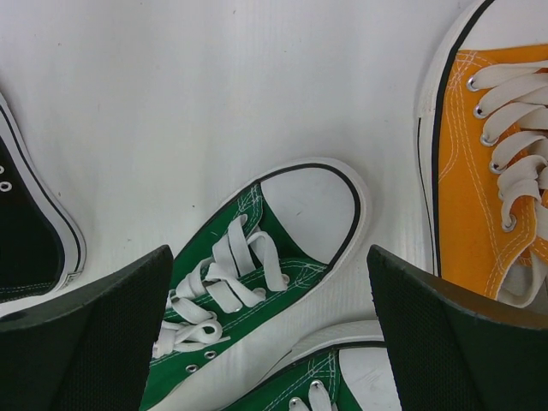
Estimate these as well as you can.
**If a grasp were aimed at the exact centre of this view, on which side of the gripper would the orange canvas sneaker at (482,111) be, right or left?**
right

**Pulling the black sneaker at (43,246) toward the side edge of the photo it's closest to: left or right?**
left

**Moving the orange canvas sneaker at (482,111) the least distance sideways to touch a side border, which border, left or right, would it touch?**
right

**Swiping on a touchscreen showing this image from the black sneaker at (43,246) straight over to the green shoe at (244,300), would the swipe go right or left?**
right

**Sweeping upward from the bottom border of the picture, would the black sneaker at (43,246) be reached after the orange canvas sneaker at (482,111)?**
no

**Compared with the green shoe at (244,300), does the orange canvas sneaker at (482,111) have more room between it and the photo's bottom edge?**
yes

